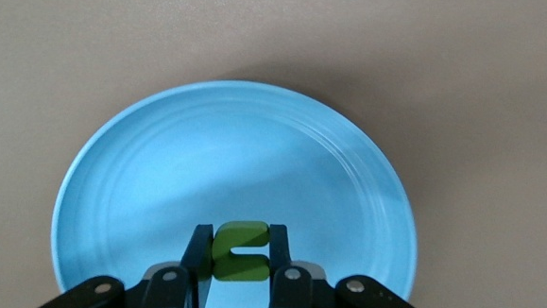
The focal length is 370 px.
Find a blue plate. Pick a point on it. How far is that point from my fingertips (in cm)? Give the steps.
Where the fingertips would meet: at (239, 245), depth ~ 16.4 cm
Blue plate: at (216, 152), depth ~ 20.6 cm
Forward = object depth - fingertip depth = 20.6 - 16.4 = 4.2 cm
Right of the fingertips ~ -1.5 cm
Down from the fingertips ~ -3.7 cm
Total distance = sqrt(forward**2 + right**2 + down**2) = sqrt(4.2**2 + (-1.5)**2 + (-3.7)**2) = 5.8 cm
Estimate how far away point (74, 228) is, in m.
0.206
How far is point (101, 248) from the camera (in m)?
0.216
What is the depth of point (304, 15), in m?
0.196
